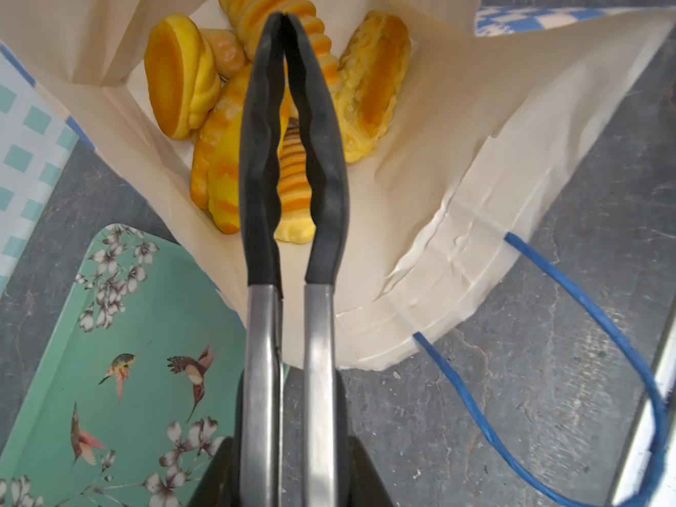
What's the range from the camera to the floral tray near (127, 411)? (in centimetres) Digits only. 38.9
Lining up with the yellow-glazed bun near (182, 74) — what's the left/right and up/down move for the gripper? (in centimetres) left by 7.5 / up by 9.1
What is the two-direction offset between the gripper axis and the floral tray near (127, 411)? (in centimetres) left by 18.1 / down by 22.6
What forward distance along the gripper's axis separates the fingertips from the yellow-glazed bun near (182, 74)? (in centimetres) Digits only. 22.1
